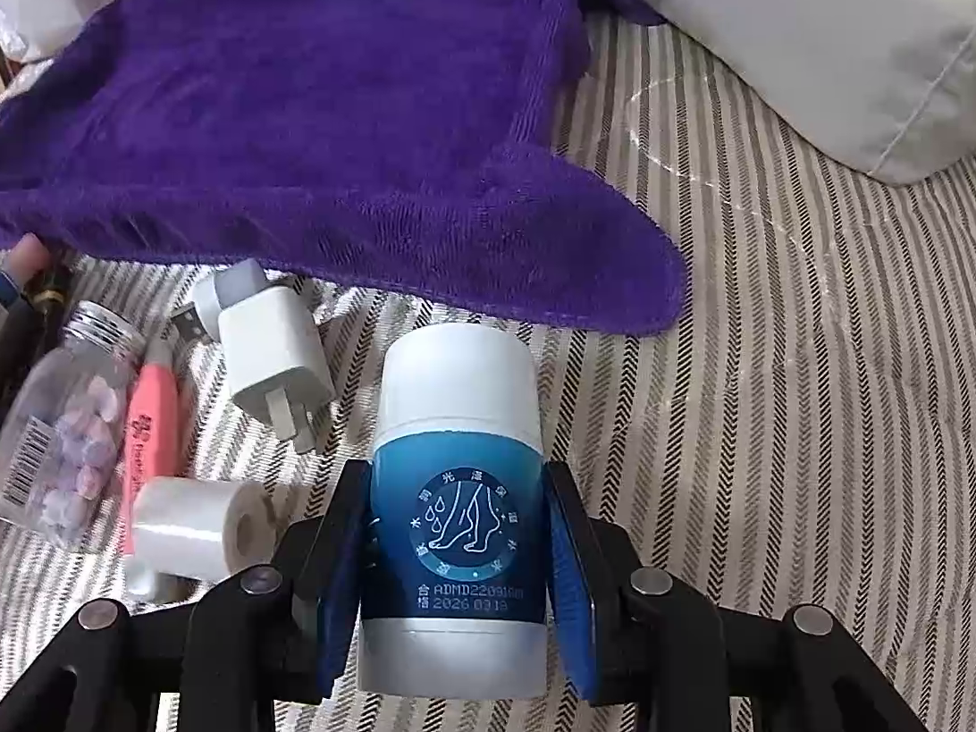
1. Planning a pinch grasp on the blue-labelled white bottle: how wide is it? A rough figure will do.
3 centimetres
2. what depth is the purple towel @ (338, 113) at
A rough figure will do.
22 centimetres
